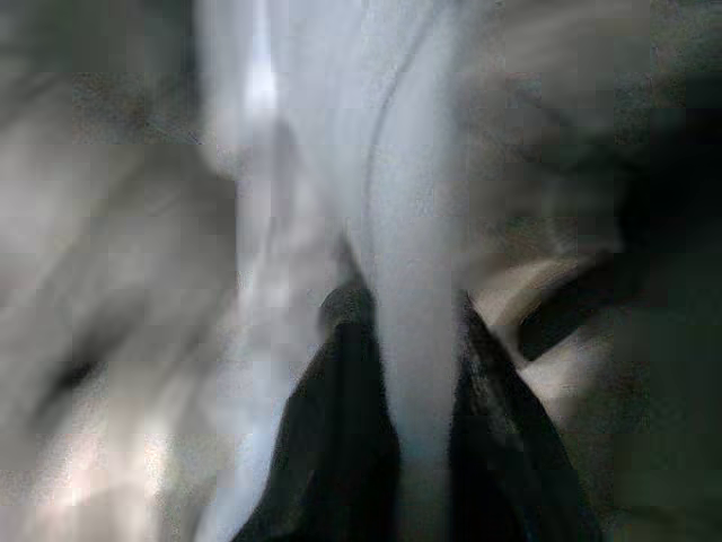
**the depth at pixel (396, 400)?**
approximately 0.063 meters

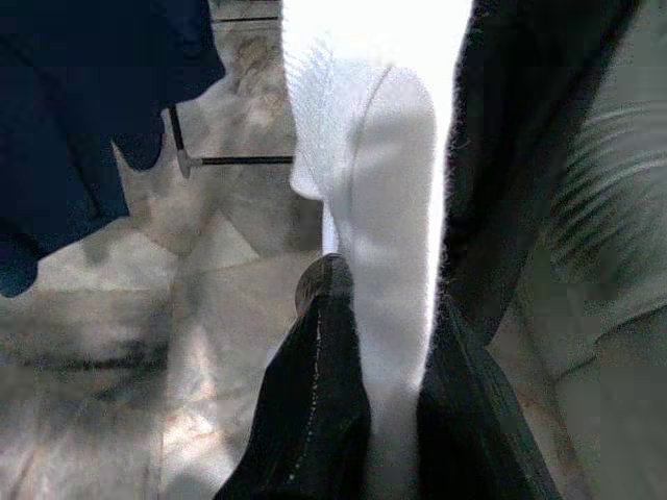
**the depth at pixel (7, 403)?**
approximately 0.707 meters

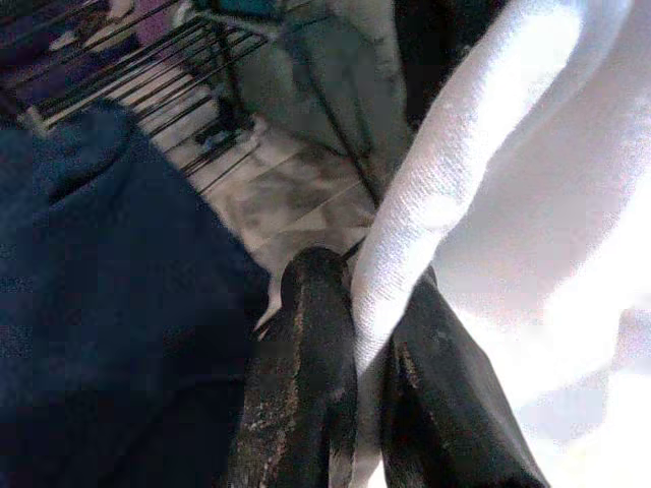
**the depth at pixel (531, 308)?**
approximately 0.110 meters

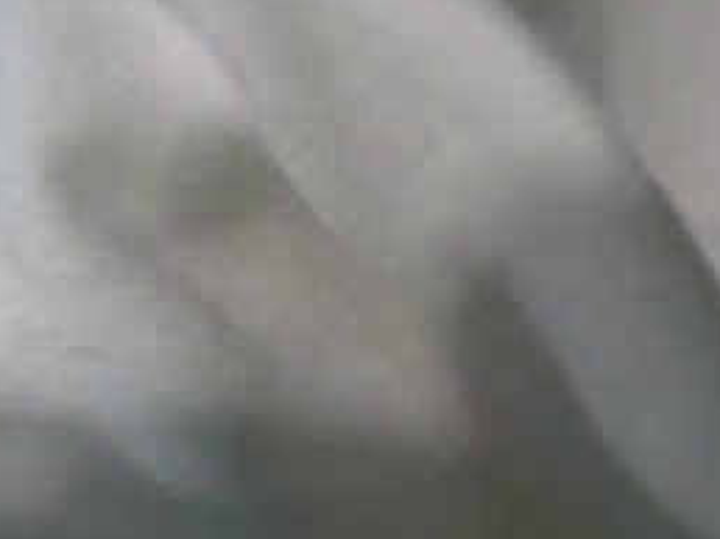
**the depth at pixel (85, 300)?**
approximately 0.070 meters

